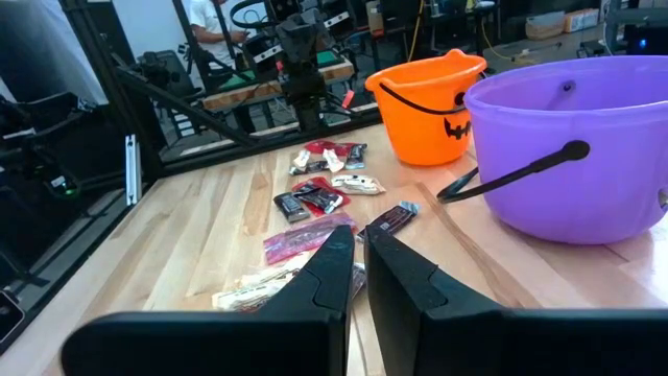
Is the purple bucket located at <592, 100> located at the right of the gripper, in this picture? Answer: yes
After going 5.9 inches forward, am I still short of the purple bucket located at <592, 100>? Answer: yes
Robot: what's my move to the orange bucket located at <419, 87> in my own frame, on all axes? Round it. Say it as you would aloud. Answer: right four inches, then up one inch, then forward fourteen inches
